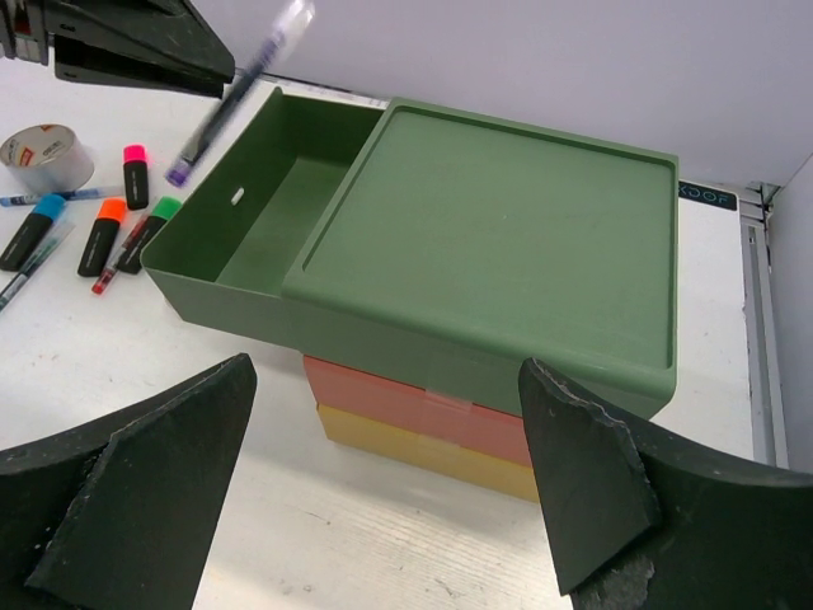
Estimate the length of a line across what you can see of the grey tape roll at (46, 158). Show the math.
Physical span ≈ 8.0 cm
Opposite edges: (18, 179), (78, 141)
Span in pixels = √((78 − 18)² + (179 − 141)²) = 71 px
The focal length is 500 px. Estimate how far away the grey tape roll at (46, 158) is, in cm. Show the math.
Depth = focal length × physical span / span in pixels = 500 × 8.0 / 71 = 56.3 cm
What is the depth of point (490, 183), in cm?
30.5
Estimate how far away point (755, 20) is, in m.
0.533
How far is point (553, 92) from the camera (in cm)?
66.4
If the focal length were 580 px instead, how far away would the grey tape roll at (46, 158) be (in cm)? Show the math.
Depth = focal length × physical span / span in pixels = 580 × 8.0 / 71 = 65.4 cm
